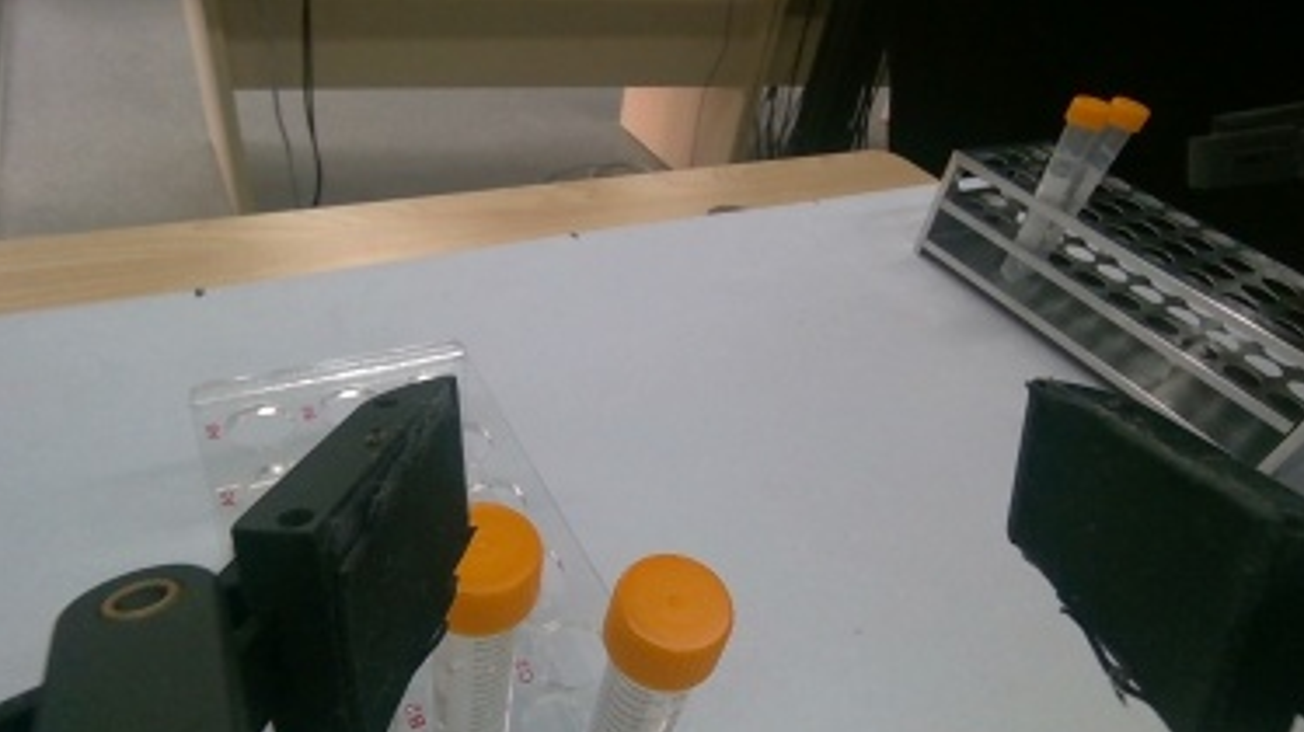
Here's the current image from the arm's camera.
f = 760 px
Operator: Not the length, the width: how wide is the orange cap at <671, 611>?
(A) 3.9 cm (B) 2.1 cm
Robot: (B) 2.1 cm
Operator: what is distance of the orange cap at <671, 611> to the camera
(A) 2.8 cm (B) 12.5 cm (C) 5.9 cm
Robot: (B) 12.5 cm
